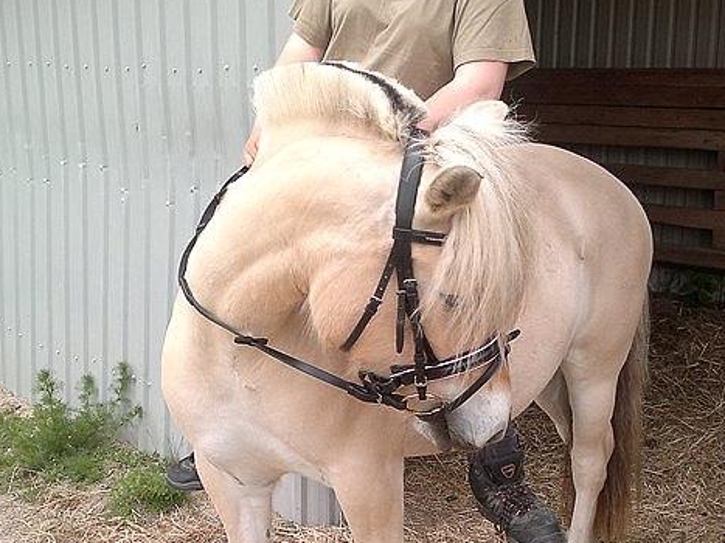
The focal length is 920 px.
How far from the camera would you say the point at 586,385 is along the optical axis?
2.93 meters

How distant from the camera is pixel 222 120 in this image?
3.70 meters

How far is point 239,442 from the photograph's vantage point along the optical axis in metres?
2.10

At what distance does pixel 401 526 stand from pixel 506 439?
694mm

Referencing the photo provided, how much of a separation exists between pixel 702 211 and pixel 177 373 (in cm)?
584

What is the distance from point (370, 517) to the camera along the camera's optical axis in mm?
2123

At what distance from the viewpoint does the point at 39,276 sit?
15.9ft

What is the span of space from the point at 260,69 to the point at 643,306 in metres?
1.66

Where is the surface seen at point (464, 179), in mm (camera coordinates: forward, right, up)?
(1496, 166, 149)

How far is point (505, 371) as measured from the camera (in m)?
1.71

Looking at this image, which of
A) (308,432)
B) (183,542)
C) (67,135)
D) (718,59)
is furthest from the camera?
(718,59)

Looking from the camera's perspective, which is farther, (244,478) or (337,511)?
(337,511)

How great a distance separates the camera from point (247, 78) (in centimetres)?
358

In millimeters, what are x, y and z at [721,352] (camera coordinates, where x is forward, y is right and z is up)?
(5894, 2311, -526)

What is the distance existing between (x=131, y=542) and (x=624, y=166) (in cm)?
537

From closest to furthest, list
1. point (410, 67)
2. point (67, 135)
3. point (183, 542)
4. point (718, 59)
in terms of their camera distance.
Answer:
point (410, 67), point (183, 542), point (67, 135), point (718, 59)

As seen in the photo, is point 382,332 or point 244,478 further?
point 244,478

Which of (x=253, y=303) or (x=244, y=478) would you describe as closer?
(x=253, y=303)

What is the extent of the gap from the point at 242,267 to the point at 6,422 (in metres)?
3.24

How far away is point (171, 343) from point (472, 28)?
3.54 ft

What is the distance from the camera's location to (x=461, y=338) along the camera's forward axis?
5.15ft

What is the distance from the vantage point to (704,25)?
7203 millimetres

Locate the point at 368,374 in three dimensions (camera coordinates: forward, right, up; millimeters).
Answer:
(1665, 11, -188)
